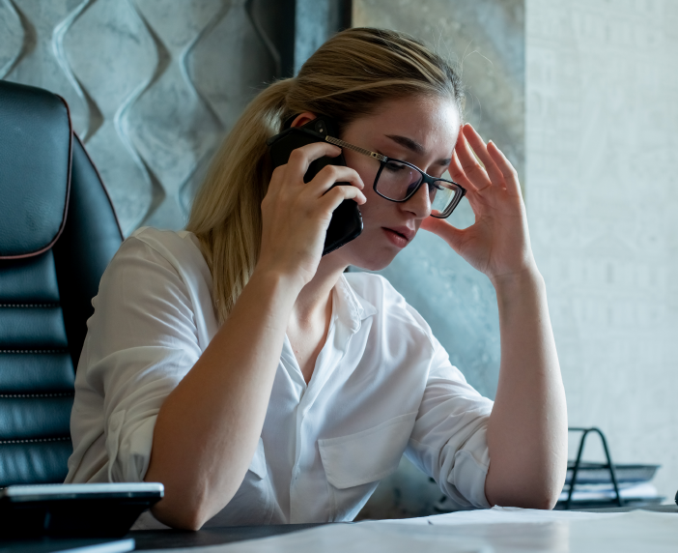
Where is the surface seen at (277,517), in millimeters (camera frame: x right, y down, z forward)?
(-84, 331, 894)

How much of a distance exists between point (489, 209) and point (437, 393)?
33cm

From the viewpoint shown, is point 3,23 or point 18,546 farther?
point 3,23

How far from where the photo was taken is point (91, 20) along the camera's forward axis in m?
1.38

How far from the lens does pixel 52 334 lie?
1.03 meters

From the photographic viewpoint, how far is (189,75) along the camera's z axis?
1.46m

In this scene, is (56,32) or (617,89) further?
(617,89)

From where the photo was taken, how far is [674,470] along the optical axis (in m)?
1.93

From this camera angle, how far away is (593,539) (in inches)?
21.2

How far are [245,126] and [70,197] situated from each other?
31 cm

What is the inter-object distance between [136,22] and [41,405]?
86 centimetres

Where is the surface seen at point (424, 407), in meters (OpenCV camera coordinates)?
(0.14, 0.22, 1.10)

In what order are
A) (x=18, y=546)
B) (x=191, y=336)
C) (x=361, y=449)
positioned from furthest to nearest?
(x=361, y=449) → (x=191, y=336) → (x=18, y=546)

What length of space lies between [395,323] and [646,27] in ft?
4.70

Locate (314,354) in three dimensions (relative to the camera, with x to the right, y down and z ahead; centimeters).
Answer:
(-4, 13, 105)

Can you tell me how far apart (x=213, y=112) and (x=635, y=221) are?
4.19 feet

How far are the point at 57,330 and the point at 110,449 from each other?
1.29 ft

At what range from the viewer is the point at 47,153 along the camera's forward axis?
1.02m

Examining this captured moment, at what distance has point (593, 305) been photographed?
186 cm

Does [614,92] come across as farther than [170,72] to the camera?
Yes

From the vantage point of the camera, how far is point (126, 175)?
1.39m

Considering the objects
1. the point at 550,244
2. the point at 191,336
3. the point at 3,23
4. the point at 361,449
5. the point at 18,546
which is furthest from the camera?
the point at 550,244

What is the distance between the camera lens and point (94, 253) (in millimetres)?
1049
